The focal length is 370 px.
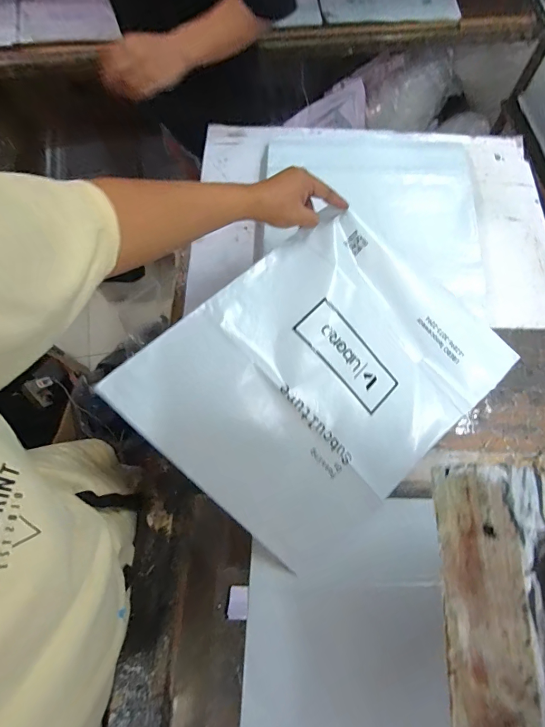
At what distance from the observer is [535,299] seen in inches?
26.07

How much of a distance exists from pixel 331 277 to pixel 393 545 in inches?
16.80

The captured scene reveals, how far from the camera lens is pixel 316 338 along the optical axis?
544 millimetres

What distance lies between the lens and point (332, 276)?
56.7 cm

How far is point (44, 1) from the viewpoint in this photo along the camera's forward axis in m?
1.200

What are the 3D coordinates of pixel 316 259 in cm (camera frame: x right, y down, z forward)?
(7.3, -15.7, 57.0)

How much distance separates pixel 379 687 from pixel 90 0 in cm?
175.2

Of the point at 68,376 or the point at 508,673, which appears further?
the point at 68,376

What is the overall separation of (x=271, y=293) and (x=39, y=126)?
1.196m

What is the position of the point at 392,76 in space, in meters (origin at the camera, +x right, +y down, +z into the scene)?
(0.534, -1.229, 1.619)

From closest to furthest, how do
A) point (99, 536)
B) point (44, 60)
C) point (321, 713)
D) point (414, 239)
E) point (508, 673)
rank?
point (508, 673)
point (99, 536)
point (321, 713)
point (414, 239)
point (44, 60)

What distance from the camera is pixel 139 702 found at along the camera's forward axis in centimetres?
49.6

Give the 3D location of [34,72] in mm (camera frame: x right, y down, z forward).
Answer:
(-637, -792, 1142)

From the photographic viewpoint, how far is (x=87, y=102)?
48.71 inches

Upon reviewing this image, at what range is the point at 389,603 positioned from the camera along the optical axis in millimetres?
515

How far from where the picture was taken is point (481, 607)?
150mm

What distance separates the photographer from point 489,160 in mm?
779

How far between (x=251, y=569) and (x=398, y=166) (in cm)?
76.4

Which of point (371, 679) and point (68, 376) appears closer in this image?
point (371, 679)

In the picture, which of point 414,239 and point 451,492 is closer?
point 451,492

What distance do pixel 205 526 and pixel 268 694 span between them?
244 mm

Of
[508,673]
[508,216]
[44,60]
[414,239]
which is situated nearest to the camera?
[508,673]

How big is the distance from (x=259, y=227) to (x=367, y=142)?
28.5 centimetres
